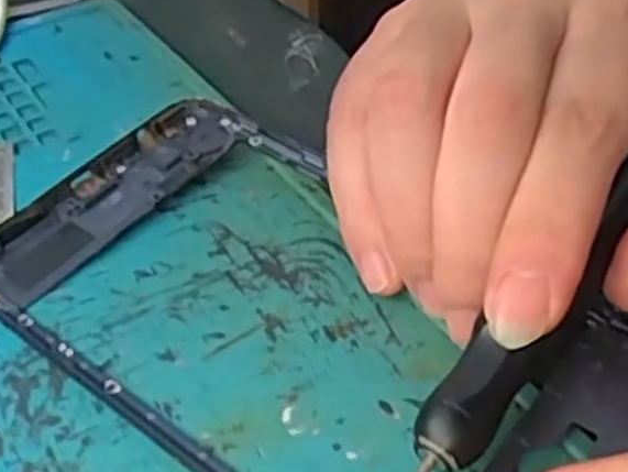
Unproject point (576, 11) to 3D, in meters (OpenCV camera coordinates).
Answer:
(0.060, -0.051, 0.199)

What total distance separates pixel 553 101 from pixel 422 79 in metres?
0.028

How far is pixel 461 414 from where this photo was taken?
0.163 m

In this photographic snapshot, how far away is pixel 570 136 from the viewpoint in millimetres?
174

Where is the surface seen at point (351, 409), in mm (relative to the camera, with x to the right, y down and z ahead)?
(8, 37, 185)

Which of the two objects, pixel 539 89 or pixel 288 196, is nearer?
pixel 539 89

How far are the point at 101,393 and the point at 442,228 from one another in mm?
80

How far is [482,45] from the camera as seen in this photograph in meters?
0.188

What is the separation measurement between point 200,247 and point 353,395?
0.194 feet

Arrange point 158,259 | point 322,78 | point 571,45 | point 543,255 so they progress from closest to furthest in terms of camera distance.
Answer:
point 543,255 < point 571,45 < point 158,259 < point 322,78

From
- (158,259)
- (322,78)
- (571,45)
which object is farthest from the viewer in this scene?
(322,78)

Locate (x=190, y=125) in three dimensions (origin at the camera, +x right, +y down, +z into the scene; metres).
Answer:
(-0.035, -0.031, 0.248)

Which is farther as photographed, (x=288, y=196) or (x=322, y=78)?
(x=322, y=78)

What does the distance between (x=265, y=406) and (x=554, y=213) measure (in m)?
0.072

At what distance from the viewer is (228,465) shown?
0.573ft

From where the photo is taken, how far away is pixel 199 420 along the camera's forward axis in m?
0.183

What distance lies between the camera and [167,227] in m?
0.226

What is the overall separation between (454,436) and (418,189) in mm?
53

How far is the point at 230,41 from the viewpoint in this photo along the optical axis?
0.972 ft

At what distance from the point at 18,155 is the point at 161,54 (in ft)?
0.204

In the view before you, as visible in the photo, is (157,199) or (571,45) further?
(157,199)

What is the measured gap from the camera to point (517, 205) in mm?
172

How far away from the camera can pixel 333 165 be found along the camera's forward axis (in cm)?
21.1
